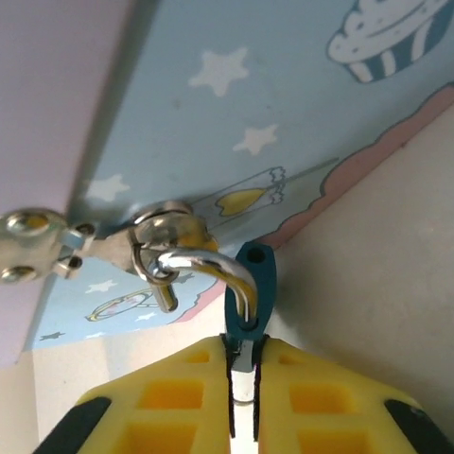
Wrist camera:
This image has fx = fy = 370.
If the hasp located at (161,232) were picked up and set down at the blue cartoon tin located at (272,85), it would have traveled across the image to the right.
To place the padlock located at (248,280) at the hasp located at (161,232), the robot would have to move it horizontally to the left in the image.
In image terms, the vertical direction the blue cartoon tin located at (272,85) must move to reach the padlock located at (248,280) is down.
the depth move for the blue cartoon tin located at (272,85) to reach the padlock located at (248,280), relative to the camera, is farther
the on-screen vertical direction for getting the blue cartoon tin located at (272,85) to the hasp located at (161,232) is down
